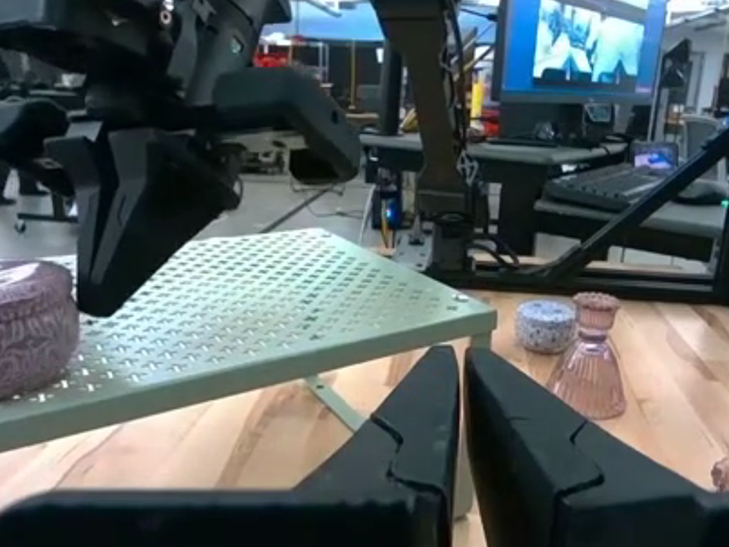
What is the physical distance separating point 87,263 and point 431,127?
1.673 ft

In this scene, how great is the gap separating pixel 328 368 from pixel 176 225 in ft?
0.30

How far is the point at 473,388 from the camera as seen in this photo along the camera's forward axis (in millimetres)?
93

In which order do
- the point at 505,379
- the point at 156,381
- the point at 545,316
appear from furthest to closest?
the point at 545,316 > the point at 156,381 > the point at 505,379

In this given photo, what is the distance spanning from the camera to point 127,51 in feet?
0.78

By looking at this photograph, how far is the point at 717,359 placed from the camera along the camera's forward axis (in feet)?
1.83

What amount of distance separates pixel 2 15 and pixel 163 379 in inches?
5.82

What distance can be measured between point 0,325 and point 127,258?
5.2 centimetres

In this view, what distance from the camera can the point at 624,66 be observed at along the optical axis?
108.8cm

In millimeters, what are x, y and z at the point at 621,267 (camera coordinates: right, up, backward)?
(361, 9, -797)

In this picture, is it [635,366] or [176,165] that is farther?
[635,366]

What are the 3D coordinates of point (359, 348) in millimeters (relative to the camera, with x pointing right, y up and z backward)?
(-2, -34, -268)

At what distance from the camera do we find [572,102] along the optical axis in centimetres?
106.4

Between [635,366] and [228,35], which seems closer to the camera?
[228,35]

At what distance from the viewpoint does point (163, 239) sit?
26.4cm

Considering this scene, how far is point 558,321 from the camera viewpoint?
0.58 metres

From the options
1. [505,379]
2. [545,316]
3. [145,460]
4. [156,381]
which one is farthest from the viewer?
[545,316]

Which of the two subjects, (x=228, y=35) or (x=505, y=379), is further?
(x=228, y=35)

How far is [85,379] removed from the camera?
0.23m

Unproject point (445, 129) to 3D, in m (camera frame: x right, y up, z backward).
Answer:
(0.097, 0.169, -0.683)

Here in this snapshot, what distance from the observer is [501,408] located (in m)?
0.08

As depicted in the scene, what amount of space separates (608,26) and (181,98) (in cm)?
102.2

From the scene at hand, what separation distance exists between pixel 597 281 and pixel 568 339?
0.21 metres
